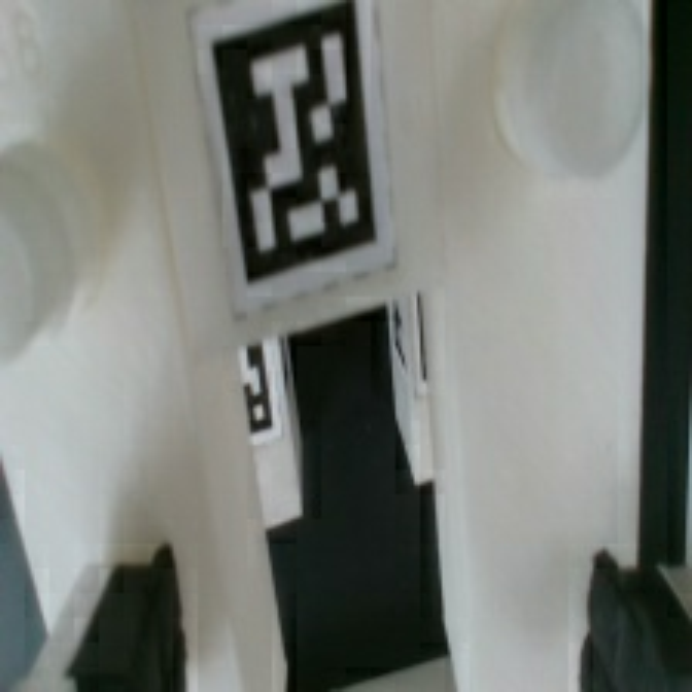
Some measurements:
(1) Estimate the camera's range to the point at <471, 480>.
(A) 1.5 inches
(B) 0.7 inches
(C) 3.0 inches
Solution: C
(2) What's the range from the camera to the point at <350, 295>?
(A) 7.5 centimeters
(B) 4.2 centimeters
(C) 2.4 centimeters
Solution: A
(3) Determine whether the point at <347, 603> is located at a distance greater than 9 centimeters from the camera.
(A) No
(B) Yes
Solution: B
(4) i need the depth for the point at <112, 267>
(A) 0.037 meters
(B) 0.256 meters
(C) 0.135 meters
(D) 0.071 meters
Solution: D
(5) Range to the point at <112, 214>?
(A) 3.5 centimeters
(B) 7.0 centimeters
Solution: B
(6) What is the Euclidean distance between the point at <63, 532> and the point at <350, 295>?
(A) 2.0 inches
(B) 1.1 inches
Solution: A
